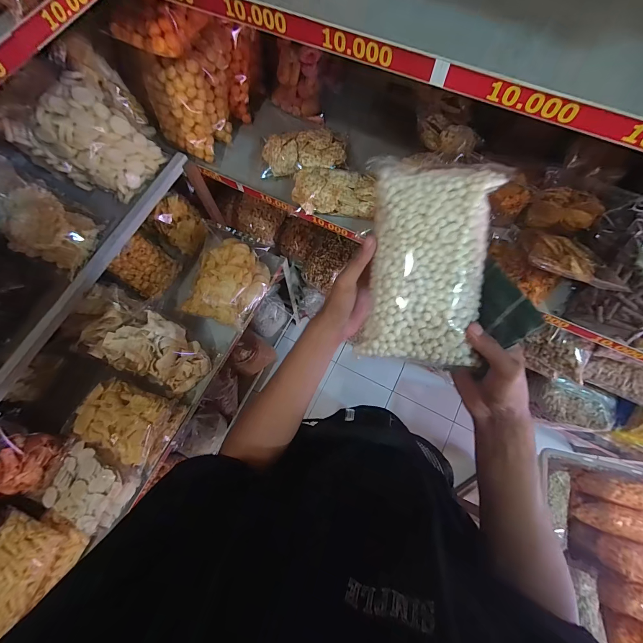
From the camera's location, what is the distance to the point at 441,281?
297mm

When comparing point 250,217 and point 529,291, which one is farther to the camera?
point 250,217

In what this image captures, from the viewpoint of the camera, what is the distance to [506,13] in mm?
387

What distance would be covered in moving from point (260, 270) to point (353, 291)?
628mm

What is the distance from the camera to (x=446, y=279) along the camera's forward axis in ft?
0.97

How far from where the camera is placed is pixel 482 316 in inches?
12.61

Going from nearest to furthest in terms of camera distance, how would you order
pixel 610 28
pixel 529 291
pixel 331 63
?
pixel 610 28
pixel 529 291
pixel 331 63

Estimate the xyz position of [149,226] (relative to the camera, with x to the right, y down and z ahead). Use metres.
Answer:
(-0.515, -0.284, 0.926)

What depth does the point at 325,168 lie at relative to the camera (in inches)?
27.23

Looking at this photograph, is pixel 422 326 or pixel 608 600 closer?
pixel 422 326

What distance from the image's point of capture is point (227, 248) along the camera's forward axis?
0.84 m

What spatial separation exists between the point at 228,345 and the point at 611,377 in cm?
104.5

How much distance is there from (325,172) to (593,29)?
444 mm

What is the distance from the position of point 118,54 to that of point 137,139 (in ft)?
0.65

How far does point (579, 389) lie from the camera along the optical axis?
90.3cm

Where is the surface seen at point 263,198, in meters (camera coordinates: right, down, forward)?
(-0.134, -0.286, 0.719)

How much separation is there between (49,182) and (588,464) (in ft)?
4.95

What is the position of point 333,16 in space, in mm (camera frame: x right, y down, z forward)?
(15, -391, 395)

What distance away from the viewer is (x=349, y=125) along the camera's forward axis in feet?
2.80

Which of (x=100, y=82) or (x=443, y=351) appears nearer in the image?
(x=443, y=351)

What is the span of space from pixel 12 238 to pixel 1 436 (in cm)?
43.2

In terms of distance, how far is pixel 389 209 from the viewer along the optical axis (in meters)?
0.31

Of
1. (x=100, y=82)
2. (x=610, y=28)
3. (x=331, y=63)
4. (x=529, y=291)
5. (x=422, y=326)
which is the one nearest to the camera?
(x=422, y=326)
